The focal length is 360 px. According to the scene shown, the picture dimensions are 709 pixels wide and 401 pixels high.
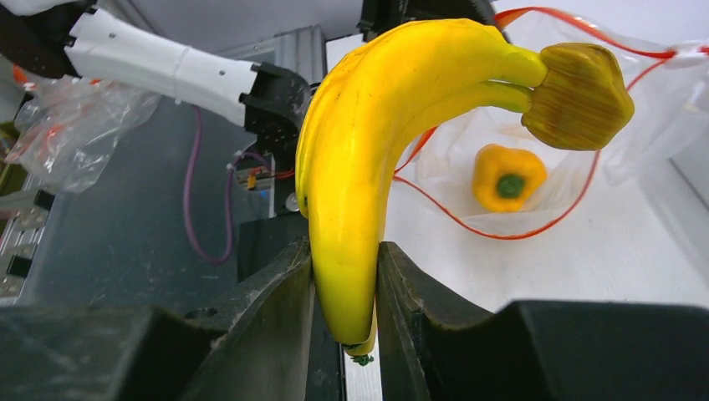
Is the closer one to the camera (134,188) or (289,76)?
(289,76)

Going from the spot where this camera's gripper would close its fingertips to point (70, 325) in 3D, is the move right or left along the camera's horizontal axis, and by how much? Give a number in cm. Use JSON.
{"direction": "left", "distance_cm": 2.3}

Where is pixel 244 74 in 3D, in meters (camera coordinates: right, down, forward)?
(-0.125, -0.145, 0.420)

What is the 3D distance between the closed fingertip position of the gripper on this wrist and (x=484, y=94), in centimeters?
10.1

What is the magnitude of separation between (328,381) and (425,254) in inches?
7.22

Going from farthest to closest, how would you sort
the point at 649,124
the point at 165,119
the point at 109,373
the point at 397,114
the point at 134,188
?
the point at 165,119
the point at 134,188
the point at 649,124
the point at 397,114
the point at 109,373

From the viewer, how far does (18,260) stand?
22.85 inches

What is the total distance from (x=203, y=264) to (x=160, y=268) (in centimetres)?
6.9

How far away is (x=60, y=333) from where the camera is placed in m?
0.03

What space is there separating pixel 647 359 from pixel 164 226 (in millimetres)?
609

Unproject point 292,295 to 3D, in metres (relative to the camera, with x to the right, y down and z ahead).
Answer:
(-0.014, 0.023, 0.084)

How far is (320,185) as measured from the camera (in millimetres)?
129

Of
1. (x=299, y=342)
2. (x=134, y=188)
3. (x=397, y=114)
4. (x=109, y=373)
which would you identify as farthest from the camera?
(x=134, y=188)

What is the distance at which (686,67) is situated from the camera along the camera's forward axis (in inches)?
18.51

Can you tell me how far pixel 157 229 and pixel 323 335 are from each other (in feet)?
1.04

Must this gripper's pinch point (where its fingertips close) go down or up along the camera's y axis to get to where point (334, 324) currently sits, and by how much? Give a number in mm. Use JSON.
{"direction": "down", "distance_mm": 23}

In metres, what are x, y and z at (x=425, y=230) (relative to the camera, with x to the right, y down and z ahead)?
(0.094, 0.039, 0.455)

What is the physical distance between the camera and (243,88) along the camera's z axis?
415mm

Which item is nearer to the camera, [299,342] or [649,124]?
[299,342]

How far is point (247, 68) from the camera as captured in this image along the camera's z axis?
0.42m

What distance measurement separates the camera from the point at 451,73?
159 mm

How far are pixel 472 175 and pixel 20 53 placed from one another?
0.51 metres

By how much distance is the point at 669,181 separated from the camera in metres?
0.41

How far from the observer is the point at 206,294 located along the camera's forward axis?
482 mm

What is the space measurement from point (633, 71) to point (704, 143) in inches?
6.98

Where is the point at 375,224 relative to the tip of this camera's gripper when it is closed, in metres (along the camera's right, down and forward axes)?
(0.011, -0.009, -0.022)

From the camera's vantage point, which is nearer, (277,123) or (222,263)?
(277,123)
